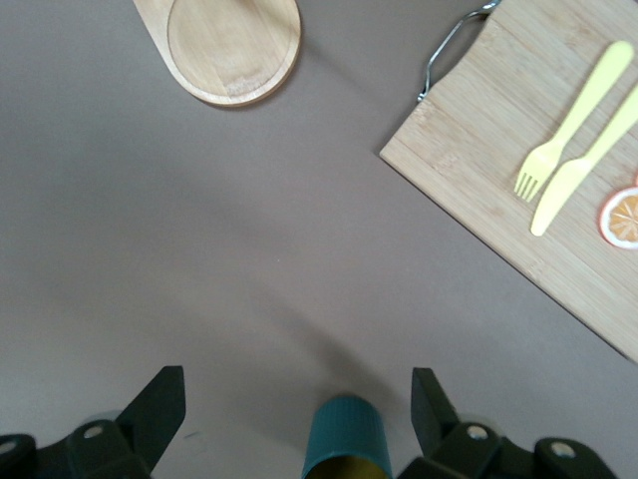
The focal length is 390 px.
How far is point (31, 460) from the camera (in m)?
0.098
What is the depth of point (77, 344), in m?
0.418
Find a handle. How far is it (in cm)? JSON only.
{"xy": [616, 57], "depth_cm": 33.7}
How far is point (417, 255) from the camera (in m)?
0.386
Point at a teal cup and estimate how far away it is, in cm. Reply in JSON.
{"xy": [346, 448], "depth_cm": 31.8}
